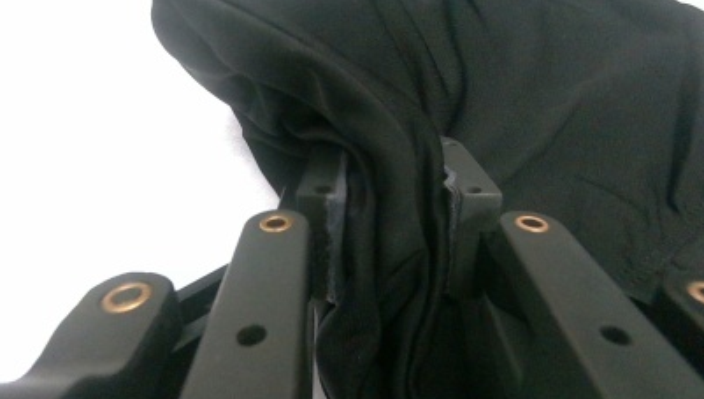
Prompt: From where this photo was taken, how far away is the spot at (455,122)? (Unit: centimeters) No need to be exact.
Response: Maybe 12 centimeters.

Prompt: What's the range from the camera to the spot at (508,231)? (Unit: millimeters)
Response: The depth is 70 millimeters.

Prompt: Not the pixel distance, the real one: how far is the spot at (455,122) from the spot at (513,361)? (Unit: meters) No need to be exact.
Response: Somewhere around 0.07 meters.

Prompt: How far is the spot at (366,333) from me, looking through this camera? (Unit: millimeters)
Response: The depth is 81 millimeters.

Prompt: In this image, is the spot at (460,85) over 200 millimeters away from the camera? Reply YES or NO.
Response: NO.

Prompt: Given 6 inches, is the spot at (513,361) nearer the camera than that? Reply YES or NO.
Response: YES.

